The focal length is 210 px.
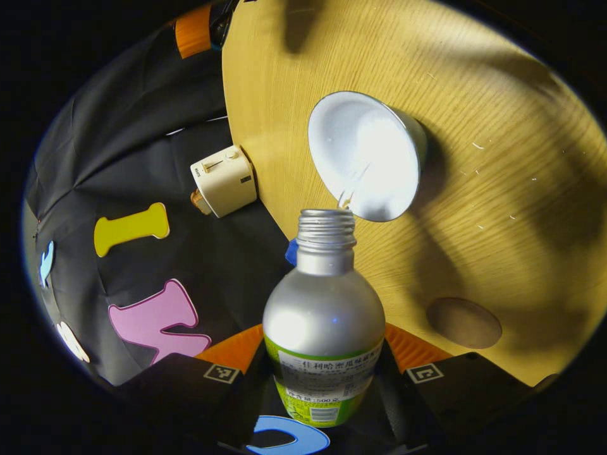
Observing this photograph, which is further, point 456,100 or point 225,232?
point 225,232

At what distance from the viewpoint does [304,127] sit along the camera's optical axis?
211 millimetres

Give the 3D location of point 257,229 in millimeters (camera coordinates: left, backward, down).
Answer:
(129, -563, 5)

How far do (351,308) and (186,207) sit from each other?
62.8cm

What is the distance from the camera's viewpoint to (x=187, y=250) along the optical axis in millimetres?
485

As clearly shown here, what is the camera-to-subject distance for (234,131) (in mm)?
495

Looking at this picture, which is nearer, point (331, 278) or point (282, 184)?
point (331, 278)

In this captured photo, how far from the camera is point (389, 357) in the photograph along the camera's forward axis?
0.253ft

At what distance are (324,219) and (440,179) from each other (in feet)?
0.283

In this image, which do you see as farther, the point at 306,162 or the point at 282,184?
the point at 282,184

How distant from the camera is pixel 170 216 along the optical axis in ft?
1.752

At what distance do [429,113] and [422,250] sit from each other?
0.128 meters

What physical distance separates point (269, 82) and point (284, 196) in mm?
250

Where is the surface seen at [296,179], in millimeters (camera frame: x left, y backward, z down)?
(13, -313, -85)

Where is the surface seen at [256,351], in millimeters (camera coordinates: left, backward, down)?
(28, -90, 75)

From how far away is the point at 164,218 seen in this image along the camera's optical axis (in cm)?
52.5

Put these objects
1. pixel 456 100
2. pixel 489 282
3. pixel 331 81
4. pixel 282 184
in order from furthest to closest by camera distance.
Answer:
pixel 282 184
pixel 331 81
pixel 489 282
pixel 456 100

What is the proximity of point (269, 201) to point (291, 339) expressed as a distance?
1.585 feet

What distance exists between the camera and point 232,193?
1.705 feet

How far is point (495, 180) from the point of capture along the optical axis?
70 millimetres

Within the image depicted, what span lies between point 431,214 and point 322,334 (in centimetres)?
12.0

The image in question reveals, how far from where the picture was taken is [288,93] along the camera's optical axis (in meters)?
0.190

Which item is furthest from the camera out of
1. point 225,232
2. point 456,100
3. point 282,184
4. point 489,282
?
point 225,232
